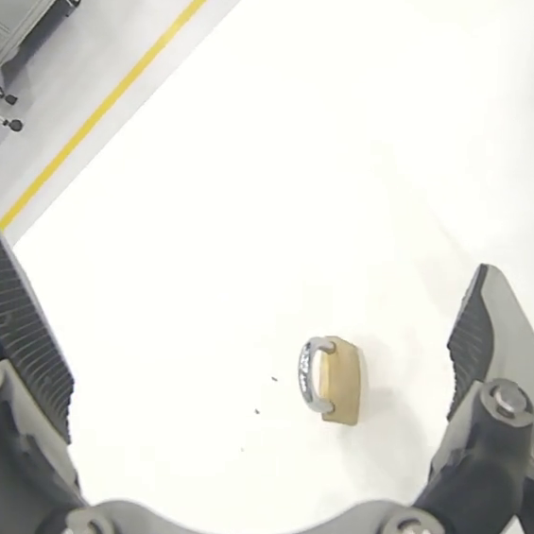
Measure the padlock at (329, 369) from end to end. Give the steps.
Physical size ≈ 4.4 cm
Opposite edges: (327, 420), (332, 336)
Apparent size = sqrt((332 - 327)^2 + (420 - 336)^2) = 84 px
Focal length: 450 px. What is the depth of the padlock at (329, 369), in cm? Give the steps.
Distance from the camera = focal length * physical size / apparent size = 450 * 4.4 / 84 = 23.6 cm
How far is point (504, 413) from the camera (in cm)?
8.0
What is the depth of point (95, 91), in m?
2.116
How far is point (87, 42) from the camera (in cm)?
236.6
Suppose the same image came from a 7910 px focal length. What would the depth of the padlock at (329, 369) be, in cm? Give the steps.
Distance from the camera = focal length * physical size / apparent size = 7910 * 4.4 / 84 = 414.3 cm
